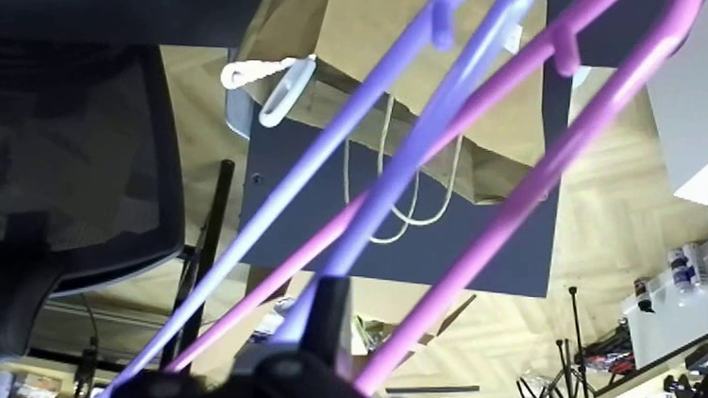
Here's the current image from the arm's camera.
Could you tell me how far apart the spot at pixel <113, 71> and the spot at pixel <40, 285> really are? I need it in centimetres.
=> 34.6 centimetres
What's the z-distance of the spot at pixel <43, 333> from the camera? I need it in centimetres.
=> 184.9 centimetres
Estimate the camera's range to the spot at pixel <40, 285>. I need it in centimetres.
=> 86.7 centimetres
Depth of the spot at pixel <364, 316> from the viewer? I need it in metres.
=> 2.169 metres
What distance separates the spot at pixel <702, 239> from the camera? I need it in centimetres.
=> 244.6 centimetres
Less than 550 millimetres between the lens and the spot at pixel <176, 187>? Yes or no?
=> No
